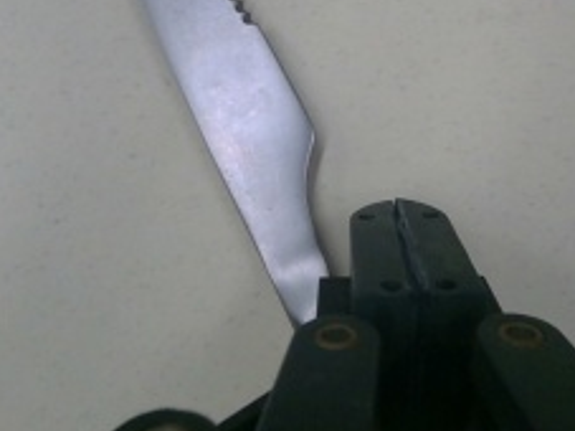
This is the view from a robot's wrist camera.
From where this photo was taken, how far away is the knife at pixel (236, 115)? 11.9 cm
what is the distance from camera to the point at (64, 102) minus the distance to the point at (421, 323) 5.6 cm
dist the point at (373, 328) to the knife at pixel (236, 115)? 6.6 cm
